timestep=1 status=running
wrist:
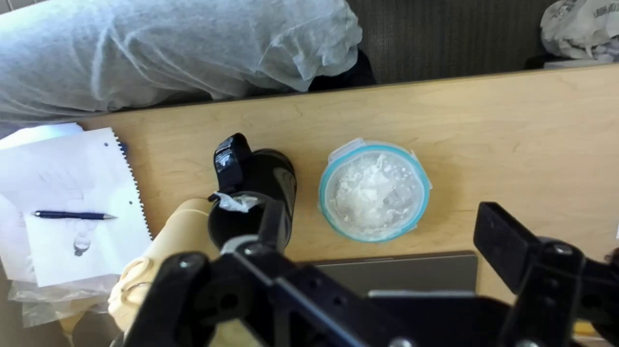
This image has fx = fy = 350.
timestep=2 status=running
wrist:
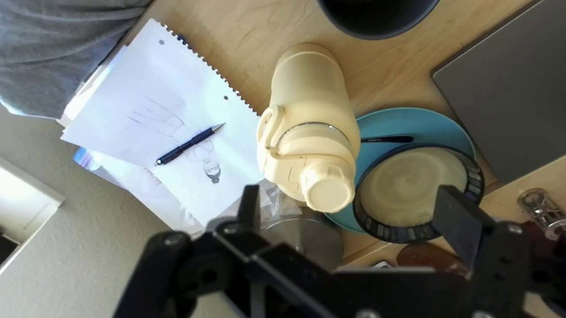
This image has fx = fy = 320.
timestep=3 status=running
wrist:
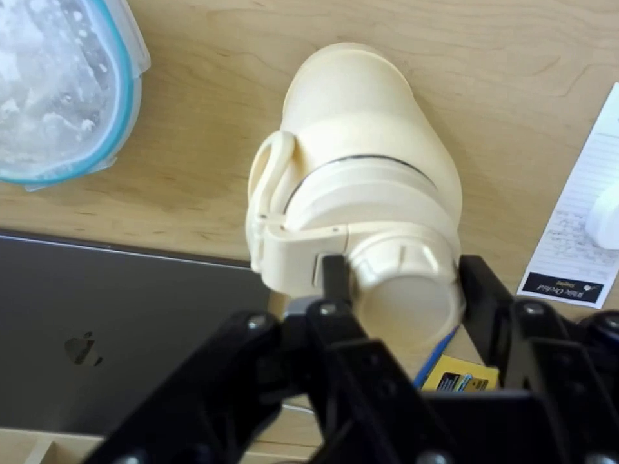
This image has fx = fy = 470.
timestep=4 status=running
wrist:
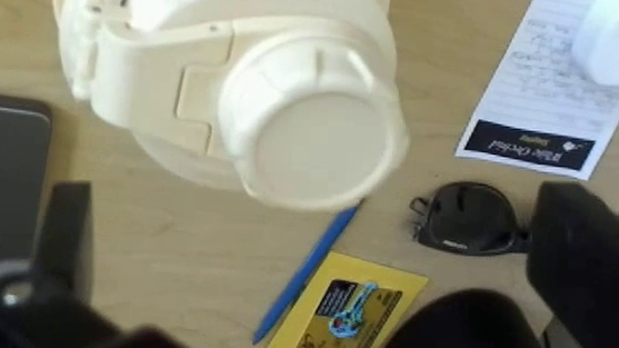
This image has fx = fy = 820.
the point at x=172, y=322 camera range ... 58 centimeters
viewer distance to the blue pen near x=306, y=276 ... 57 centimeters
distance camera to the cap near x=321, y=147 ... 23 centimeters
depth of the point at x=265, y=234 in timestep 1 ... 13 centimeters
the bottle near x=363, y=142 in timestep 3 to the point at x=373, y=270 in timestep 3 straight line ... 6 centimeters
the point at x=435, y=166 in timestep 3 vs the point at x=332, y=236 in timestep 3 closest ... the point at x=332, y=236 in timestep 3
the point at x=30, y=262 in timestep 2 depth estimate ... 52 centimeters
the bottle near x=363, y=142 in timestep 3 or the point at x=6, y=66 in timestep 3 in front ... the bottle near x=363, y=142 in timestep 3
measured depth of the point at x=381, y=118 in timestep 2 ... 50 centimeters
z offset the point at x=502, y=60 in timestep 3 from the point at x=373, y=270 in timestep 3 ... 23 centimeters
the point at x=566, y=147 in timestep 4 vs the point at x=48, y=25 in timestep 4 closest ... the point at x=48, y=25 in timestep 4
